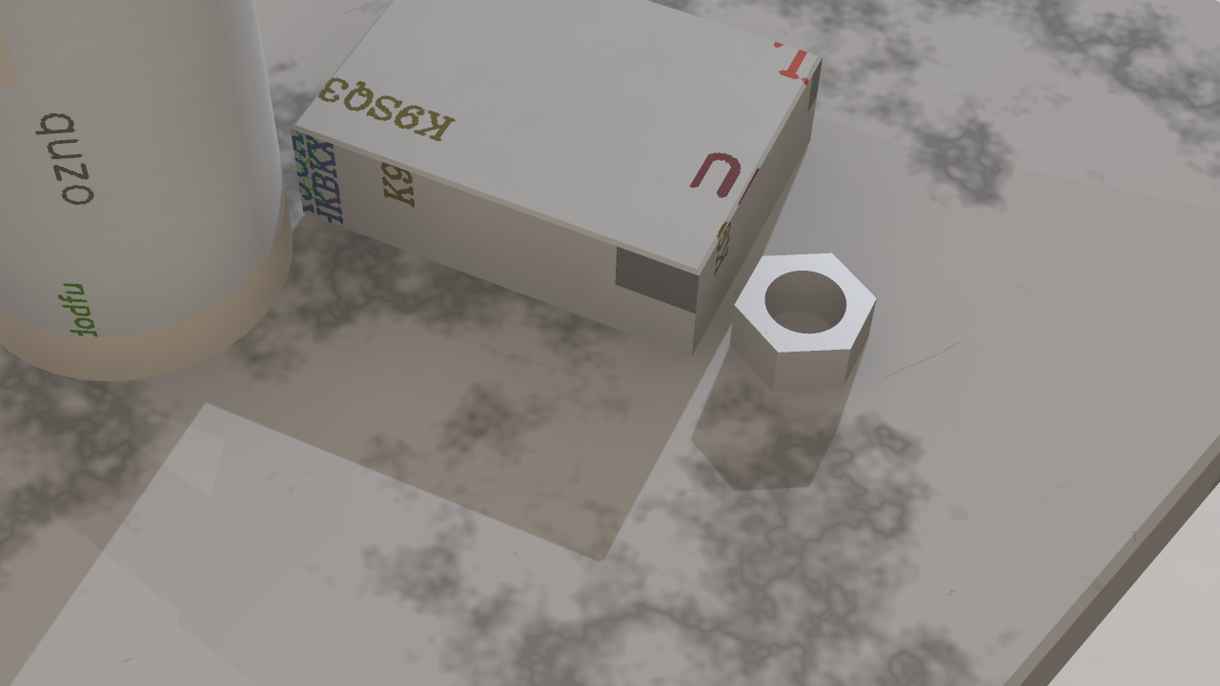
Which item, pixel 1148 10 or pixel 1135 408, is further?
pixel 1148 10

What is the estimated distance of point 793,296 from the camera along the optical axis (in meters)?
0.406

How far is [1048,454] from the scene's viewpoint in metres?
0.389

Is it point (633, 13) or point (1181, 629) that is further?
point (1181, 629)

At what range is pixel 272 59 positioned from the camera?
0.455m

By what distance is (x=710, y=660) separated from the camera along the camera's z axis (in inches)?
14.09

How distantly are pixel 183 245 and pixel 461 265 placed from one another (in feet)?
0.215

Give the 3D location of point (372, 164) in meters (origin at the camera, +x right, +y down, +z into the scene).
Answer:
(-0.050, -0.037, 0.400)

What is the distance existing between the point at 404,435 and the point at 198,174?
0.222 feet

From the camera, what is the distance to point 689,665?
357mm

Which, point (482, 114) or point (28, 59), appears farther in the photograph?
point (482, 114)

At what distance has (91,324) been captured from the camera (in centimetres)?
38.0

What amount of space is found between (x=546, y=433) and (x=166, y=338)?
79 mm

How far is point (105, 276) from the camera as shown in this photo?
369 mm

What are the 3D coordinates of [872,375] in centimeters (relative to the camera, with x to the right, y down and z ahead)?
(5.5, 0.7, 40.0)

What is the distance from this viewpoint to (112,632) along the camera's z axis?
35.9cm

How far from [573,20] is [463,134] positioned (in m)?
0.042

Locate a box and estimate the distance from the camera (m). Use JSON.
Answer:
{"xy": [563, 151], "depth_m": 0.400}
